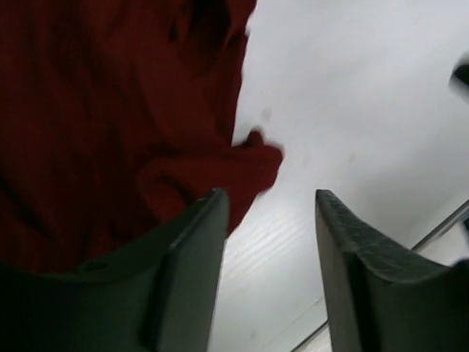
For alignment with the cloth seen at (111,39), what lateral step should the arm take?
A. 8.9cm left
B. 8.9cm right
A

find the forward offset of the cloth from the fingertips along the tool axis
A. 5.3cm
B. 9.8cm
C. 2.9cm
B

